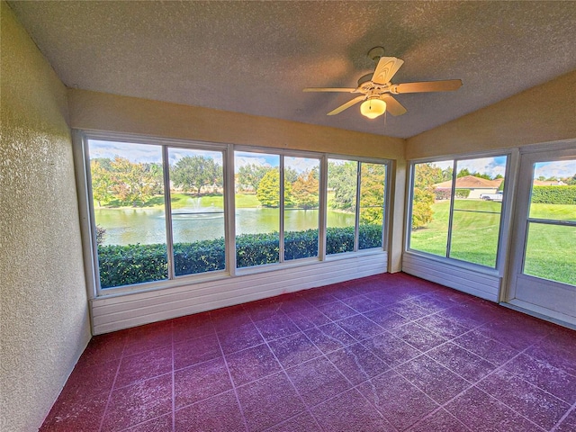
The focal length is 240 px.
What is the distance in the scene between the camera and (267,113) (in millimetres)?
3273

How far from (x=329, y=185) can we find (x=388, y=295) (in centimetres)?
199

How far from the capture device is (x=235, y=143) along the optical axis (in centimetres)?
323

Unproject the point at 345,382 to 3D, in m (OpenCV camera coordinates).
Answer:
(0.49, 1.41, 2.06)

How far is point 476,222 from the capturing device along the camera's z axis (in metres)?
3.82

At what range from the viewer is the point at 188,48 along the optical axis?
2035mm

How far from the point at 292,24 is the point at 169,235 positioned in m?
2.61

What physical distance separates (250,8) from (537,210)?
4128 millimetres

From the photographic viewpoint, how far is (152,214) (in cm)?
298

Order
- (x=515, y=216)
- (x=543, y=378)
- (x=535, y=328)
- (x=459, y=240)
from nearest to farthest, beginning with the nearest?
(x=543, y=378), (x=535, y=328), (x=515, y=216), (x=459, y=240)

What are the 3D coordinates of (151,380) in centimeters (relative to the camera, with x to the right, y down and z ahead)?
(-117, 141, 207)

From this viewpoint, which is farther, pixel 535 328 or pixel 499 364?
pixel 535 328

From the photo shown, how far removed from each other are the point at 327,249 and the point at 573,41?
11.7 feet

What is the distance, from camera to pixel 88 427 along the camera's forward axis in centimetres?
165

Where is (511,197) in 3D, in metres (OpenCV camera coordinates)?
(3.13, -0.26, 3.39)

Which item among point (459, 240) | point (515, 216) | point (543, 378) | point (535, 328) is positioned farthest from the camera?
point (459, 240)

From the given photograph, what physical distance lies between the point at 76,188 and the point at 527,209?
18.0 ft

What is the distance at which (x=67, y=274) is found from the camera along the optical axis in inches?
86.3

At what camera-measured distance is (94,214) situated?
2695 mm

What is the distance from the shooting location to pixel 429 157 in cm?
433

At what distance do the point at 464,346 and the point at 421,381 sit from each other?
85cm

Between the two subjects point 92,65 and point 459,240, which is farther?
point 459,240

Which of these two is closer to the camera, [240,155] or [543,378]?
[543,378]
